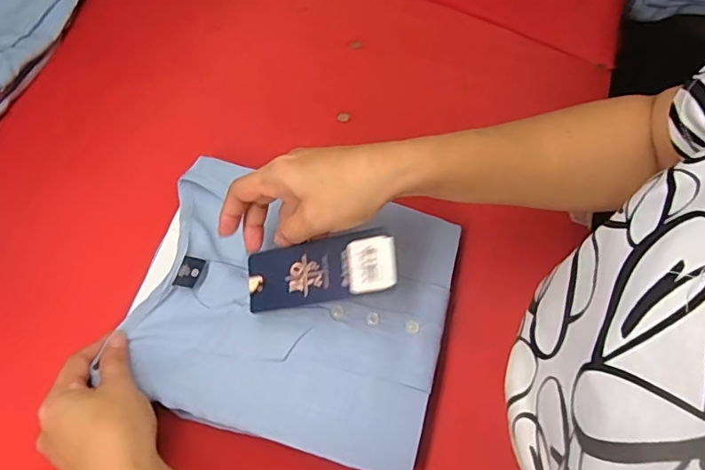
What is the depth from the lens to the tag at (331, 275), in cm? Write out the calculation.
Opposite edges: (249, 285), (396, 255)
Real size across the view: about 10.9 cm
Apparent size = sqrt((396 - 249)^2 + (285 - 255)^2) = 150 px
Focal length: about 500 px
Depth = focal length * real size / apparent size = 500 * 10.9 / 150 = 36.3 cm
